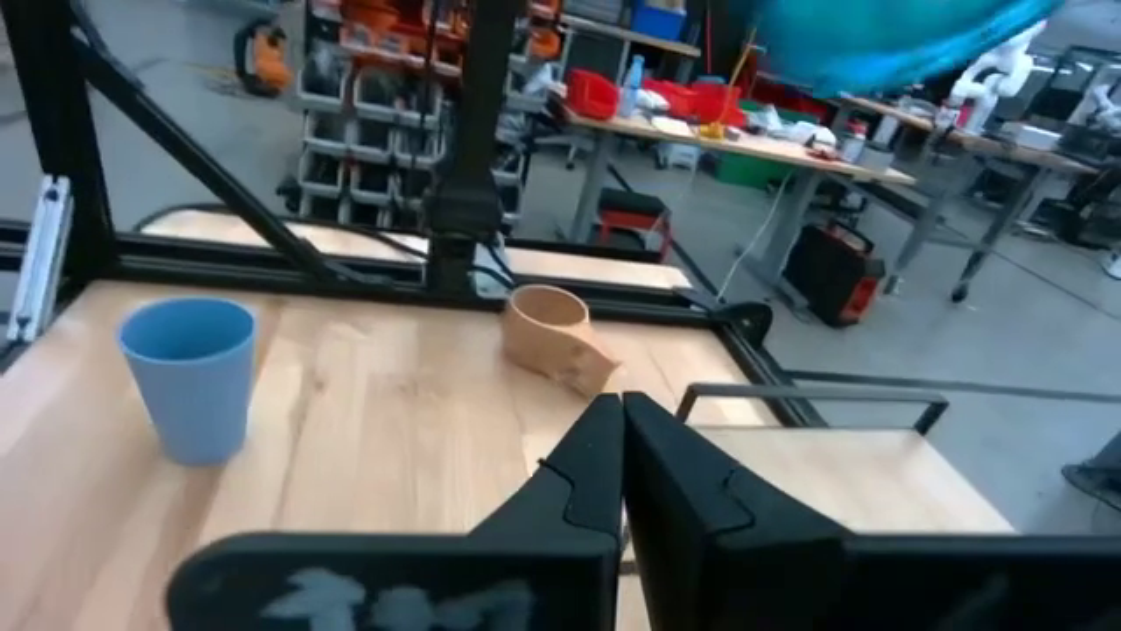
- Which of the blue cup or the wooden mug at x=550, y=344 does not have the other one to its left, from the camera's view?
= the blue cup
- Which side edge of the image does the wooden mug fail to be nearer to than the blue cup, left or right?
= left
